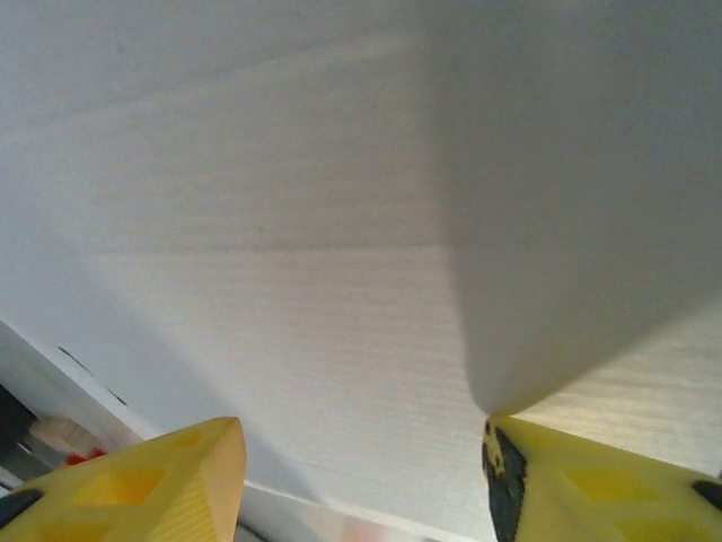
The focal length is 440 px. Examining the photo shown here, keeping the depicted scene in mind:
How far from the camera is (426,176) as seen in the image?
76 mm

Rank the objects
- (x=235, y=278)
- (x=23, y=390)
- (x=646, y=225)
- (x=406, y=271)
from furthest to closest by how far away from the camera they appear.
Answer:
(x=23, y=390), (x=235, y=278), (x=406, y=271), (x=646, y=225)

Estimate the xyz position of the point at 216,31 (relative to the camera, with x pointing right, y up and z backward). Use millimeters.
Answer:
(-23, 40, -73)

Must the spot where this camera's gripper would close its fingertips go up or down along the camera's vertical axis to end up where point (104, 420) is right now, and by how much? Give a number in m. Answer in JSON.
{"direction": "down", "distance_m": 0.066}

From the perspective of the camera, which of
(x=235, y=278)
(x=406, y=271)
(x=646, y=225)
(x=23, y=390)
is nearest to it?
(x=646, y=225)

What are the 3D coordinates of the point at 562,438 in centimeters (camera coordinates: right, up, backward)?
(3.6, -2.9, -7.8)

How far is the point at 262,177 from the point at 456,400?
2.79 inches

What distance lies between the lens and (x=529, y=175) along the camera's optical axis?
6.9cm

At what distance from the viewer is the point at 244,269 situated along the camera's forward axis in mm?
112

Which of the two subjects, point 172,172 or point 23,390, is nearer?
point 172,172

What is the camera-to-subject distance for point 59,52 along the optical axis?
9.0cm

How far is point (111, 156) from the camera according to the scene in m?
0.10

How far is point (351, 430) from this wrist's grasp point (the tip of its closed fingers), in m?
0.06

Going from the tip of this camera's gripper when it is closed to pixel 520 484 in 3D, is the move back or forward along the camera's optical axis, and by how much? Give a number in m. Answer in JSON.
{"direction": "back", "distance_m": 0.020}

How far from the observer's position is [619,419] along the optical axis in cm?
9.2

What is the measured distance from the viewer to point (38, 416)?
374 millimetres

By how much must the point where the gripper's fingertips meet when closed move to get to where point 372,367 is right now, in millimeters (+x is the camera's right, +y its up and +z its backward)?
(3, 10, -24)

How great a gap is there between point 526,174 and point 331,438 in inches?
4.91

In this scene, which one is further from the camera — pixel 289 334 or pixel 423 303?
pixel 289 334

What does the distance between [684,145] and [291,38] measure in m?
0.06

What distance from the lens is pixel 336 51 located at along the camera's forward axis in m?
0.07

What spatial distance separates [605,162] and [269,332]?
95mm

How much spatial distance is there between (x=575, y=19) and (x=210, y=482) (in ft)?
0.28

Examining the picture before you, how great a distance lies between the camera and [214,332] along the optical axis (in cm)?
14.2

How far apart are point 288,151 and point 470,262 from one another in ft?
0.13

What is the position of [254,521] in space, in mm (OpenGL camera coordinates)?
(-79, -194, -343)

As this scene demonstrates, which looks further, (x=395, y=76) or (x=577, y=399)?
(x=577, y=399)
